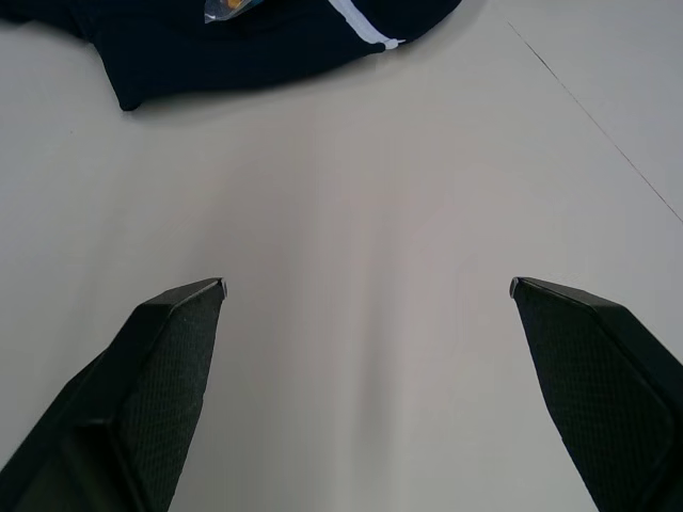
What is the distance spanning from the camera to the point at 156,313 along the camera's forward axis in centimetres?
7.2

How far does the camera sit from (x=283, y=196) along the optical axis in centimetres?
22.3

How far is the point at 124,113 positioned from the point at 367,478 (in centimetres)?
22.7

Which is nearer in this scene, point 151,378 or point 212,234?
point 151,378

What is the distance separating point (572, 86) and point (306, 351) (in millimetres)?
260

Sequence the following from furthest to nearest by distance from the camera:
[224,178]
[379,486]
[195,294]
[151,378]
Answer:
1. [224,178]
2. [379,486]
3. [195,294]
4. [151,378]

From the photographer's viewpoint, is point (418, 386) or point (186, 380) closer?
point (186, 380)

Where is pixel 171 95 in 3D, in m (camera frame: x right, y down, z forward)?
(-0.097, -0.095, 0.245)

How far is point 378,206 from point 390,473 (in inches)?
5.04

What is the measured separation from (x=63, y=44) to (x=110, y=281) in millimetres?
168

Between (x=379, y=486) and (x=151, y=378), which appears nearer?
(x=151, y=378)

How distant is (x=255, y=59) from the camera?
0.822 feet

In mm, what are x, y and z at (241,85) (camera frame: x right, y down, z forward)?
(-55, -100, 245)

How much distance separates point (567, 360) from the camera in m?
0.079

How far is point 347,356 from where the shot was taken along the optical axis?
188 millimetres

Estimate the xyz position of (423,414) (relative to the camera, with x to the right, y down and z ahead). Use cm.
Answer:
(3.7, 6.7, 17.9)

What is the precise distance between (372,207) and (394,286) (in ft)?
0.152

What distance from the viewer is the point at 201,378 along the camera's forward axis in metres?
0.086

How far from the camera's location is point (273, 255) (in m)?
0.207

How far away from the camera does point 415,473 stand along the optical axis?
0.551 feet

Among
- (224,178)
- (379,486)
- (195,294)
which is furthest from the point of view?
(224,178)

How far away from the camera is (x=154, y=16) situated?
247mm
